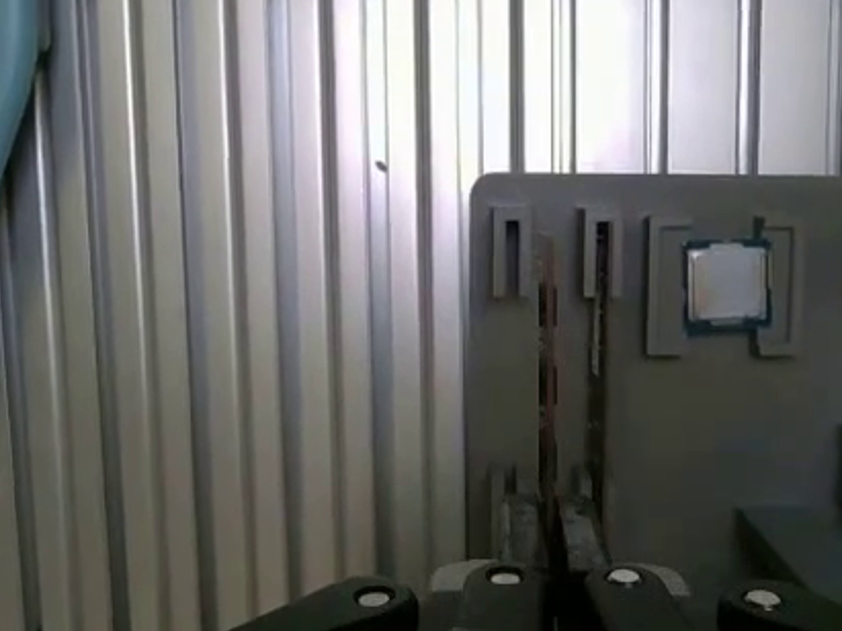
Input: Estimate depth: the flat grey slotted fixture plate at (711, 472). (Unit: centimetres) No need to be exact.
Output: 35
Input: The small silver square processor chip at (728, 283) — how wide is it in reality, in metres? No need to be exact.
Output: 0.03
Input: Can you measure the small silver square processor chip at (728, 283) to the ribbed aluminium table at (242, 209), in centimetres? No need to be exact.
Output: 20
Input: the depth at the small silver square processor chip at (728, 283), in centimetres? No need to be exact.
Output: 33
